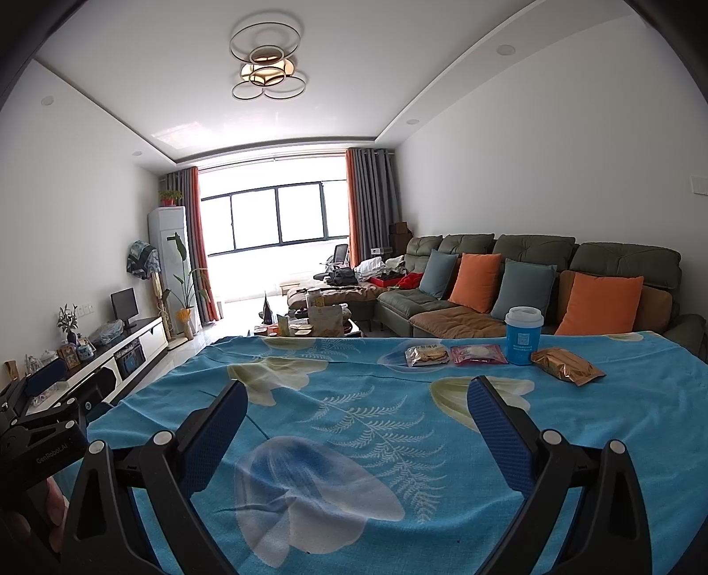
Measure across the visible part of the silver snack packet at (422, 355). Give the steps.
Actual size ≈ 6.6 cm
Opposite edges: (405, 357), (448, 353)
Size in the image = sqrt((448 - 405)^2 + (357 - 353)^2) = 43 px
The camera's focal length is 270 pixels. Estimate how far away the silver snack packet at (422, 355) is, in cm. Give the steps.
Distance from the camera = focal length * actual size / size in the image = 270 * 6.6 / 43 = 41.4 cm
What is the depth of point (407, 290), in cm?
240.0
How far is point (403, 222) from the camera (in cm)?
360.5
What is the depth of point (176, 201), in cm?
294.2
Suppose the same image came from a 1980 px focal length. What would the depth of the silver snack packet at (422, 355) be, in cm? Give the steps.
Distance from the camera = focal length * actual size / size in the image = 1980 * 6.6 / 43 = 303.9 cm
